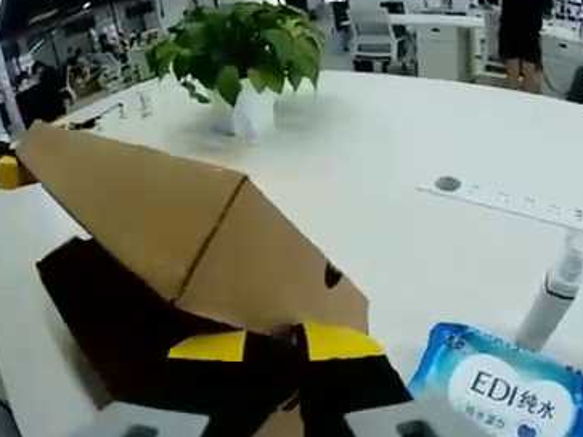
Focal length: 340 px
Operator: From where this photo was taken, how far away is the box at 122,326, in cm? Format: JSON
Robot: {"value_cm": 23.1}
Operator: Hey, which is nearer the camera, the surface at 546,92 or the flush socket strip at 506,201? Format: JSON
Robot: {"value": "flush socket strip at 506,201"}
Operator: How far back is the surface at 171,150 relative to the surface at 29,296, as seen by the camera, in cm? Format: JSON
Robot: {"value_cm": 35.3}
